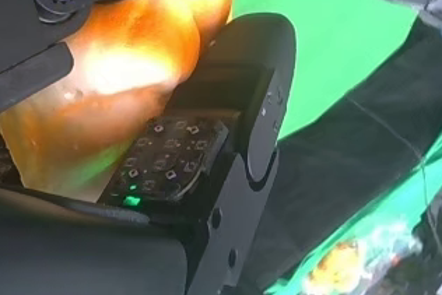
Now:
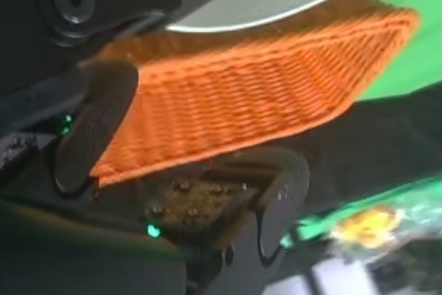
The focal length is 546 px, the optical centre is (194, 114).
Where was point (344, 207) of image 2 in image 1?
[306, 259]
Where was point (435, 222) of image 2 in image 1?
[400, 241]
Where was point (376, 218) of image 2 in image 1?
[342, 258]
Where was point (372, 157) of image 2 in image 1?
[313, 198]
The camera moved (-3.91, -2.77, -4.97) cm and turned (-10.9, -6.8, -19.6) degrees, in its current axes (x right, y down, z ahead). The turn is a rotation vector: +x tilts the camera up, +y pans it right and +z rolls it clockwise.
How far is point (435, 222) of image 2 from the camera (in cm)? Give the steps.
In image 1: (400, 241)
Lens distortion: small
Without the rotation = (400, 241) rotated by (10.9, 6.8, 19.6) degrees = (428, 213)
Shift in y = 213 - 222 = -9 px, too small to triangulate
Depth by eye ~ 111.3 cm
